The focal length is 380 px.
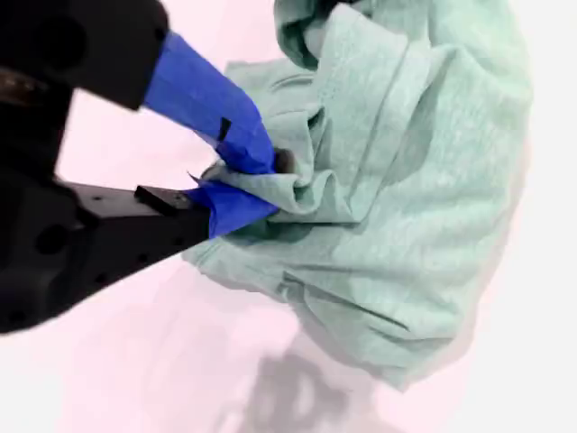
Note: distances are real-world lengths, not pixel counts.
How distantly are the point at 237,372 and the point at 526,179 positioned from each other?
13.7 cm

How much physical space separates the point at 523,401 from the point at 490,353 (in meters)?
0.015

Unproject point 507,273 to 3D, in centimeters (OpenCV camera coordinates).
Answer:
(6.0, 2.2, 12.0)

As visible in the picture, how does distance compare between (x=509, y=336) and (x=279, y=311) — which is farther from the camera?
(x=279, y=311)

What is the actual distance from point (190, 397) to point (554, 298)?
0.154 metres

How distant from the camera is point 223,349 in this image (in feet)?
0.569

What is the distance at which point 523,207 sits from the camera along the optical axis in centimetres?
12.1

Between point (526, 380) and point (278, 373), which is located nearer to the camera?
point (526, 380)

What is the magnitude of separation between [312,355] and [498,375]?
0.063m

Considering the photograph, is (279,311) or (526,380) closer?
(526,380)

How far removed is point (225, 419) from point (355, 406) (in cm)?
6.2

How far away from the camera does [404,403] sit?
0.421 ft

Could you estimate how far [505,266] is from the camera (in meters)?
0.120

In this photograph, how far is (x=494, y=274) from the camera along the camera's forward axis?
12.1 centimetres

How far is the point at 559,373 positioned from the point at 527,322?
0.015 meters

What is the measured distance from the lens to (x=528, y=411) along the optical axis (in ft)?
0.362

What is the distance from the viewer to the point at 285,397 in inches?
5.93

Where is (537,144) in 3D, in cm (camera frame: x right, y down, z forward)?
(7.1, -2.2, 12.2)

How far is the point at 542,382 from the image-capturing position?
4.33 inches

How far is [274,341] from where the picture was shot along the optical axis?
0.522 feet

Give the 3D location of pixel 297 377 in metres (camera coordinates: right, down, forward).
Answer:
(-0.004, 0.071, 0.150)
